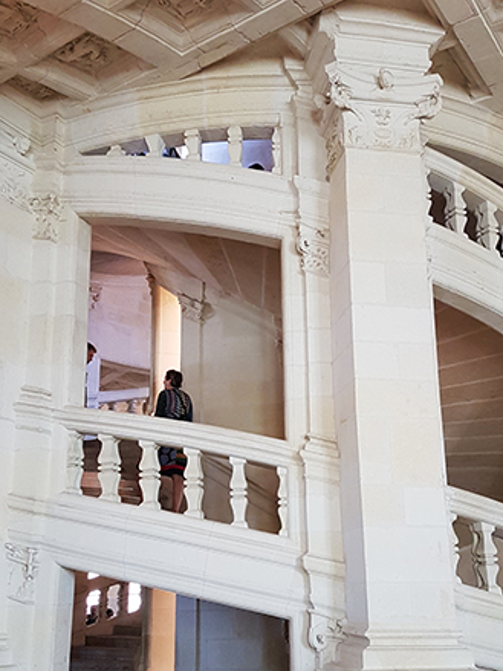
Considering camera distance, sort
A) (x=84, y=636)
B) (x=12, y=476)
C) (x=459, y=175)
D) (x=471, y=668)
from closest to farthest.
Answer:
(x=471, y=668) < (x=12, y=476) < (x=459, y=175) < (x=84, y=636)

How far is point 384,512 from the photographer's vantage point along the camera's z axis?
13.6 ft

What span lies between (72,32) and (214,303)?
350cm

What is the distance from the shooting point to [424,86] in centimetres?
501

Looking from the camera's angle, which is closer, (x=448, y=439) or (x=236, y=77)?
(x=236, y=77)

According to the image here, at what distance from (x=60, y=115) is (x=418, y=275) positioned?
2785 millimetres

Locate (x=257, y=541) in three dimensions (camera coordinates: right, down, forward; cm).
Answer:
(4, 122, 456)

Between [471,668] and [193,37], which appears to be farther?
[193,37]

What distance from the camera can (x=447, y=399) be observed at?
303 inches

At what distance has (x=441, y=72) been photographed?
5666mm

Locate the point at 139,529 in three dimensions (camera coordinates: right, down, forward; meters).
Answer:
(-0.67, 1.16, 4.65)

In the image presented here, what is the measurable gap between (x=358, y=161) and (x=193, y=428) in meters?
1.91

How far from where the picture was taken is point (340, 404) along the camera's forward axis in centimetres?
460

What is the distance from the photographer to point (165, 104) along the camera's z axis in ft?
18.2

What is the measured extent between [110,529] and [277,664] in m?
2.94

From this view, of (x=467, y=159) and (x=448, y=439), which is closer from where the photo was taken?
(x=467, y=159)

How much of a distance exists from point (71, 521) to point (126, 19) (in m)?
3.03

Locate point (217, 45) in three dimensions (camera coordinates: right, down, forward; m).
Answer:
(-0.21, -1.83, 5.13)

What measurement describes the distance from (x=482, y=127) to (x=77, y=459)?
385 centimetres

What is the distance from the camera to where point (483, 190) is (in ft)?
19.3

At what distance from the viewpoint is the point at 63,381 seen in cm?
515

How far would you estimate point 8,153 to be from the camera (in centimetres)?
538

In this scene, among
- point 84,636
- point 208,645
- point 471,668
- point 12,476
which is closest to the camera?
point 471,668
